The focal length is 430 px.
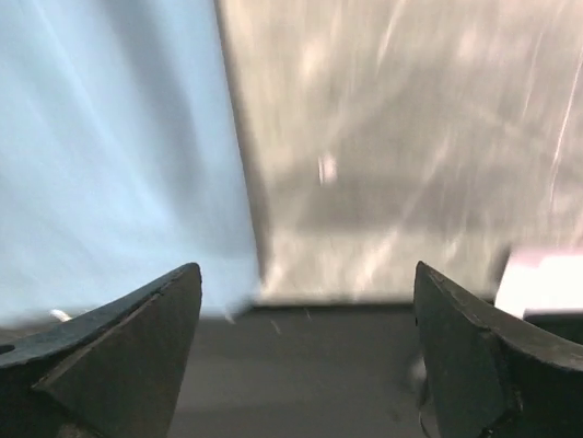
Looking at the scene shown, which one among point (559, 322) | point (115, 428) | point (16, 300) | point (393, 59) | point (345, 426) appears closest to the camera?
point (115, 428)

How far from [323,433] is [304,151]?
7.26 inches

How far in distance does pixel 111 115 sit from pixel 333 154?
0.096 m

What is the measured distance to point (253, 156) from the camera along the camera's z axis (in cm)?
19.5

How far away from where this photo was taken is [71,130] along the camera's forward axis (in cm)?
18.5

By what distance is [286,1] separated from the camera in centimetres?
17.0

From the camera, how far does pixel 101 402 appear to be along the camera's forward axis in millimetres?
85

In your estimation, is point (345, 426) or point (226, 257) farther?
point (345, 426)

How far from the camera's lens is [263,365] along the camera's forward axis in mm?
244

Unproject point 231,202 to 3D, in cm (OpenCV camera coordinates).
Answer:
(-2.8, -0.8, 20.4)

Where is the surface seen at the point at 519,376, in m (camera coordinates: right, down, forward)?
(0.037, 0.025, 0.067)

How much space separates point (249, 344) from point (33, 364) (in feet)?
0.578

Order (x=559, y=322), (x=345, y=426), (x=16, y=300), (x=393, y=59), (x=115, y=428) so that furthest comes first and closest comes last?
1. (x=345, y=426)
2. (x=559, y=322)
3. (x=16, y=300)
4. (x=393, y=59)
5. (x=115, y=428)

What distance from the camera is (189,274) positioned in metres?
0.140

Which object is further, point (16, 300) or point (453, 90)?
point (16, 300)

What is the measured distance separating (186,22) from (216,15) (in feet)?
0.039

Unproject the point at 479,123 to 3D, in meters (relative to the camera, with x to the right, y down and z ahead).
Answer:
(0.088, -0.045, 0.196)

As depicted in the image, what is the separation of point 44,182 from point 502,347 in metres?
0.191

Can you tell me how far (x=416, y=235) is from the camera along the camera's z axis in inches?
8.63

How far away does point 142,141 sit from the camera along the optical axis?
0.619ft

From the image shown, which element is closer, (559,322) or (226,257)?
(226,257)

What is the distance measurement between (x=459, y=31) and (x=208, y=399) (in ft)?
0.759

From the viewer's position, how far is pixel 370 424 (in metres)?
0.273
